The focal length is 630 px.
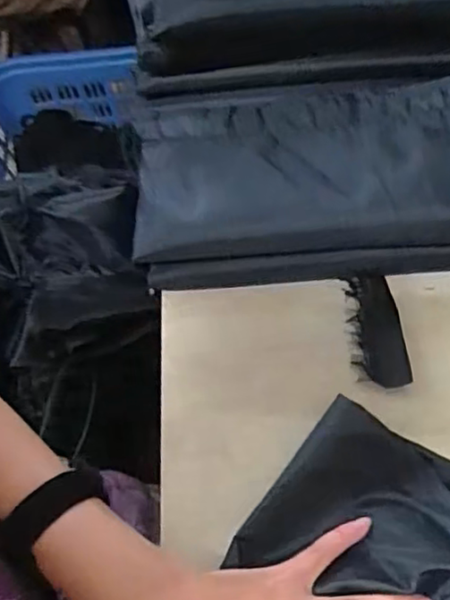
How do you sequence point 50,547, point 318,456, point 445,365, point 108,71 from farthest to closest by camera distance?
point 108,71
point 445,365
point 318,456
point 50,547

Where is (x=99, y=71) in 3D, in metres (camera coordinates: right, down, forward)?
(-0.242, -0.444, 1.258)

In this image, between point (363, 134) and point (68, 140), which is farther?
point (68, 140)

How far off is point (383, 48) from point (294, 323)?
0.739ft

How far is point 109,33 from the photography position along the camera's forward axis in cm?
148.8

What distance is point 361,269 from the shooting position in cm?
45.7

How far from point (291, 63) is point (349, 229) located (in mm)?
154

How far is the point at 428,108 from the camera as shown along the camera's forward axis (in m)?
0.445

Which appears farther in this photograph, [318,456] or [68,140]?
[68,140]

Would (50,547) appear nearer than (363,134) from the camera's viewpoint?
Yes

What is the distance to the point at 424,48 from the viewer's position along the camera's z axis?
0.489 meters

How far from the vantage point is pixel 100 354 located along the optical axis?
0.629 metres

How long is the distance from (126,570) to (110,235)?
0.425 m

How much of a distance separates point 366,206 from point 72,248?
397mm

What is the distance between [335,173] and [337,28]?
11.4cm

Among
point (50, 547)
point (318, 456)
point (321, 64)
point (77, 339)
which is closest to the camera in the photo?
point (50, 547)

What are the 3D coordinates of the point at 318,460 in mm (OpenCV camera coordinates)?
(58, 99, 387)

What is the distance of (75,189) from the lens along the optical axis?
0.694 m

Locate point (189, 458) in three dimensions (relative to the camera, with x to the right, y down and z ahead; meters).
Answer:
(-0.023, 0.102, 0.408)

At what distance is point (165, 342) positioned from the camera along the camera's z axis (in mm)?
457

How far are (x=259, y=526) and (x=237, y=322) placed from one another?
0.146 meters

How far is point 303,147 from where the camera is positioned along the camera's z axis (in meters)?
0.447

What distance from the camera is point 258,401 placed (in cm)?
42.4
